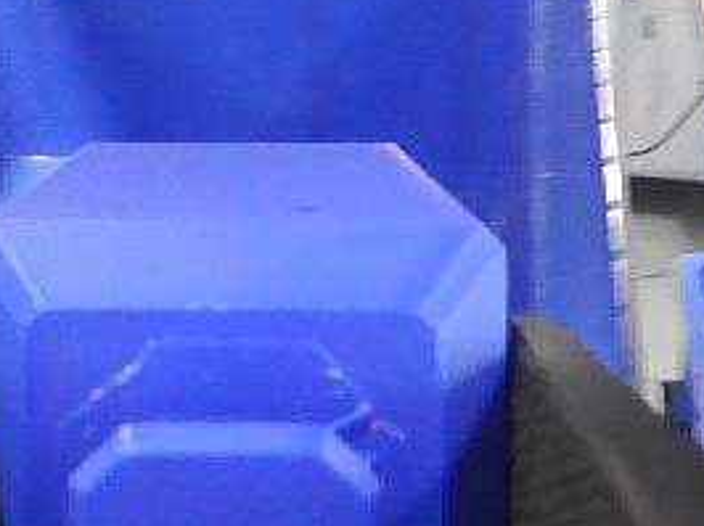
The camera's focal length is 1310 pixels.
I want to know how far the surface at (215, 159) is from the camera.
15.1 centimetres.
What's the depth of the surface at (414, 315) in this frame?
10.5 centimetres.
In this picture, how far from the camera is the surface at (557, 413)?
10.3 centimetres.
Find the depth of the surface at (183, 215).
11.5 centimetres.
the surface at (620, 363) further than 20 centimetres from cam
Yep.
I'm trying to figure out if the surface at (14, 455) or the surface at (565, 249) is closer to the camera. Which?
The surface at (14, 455).
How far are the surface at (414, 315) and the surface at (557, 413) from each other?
1.3 centimetres.
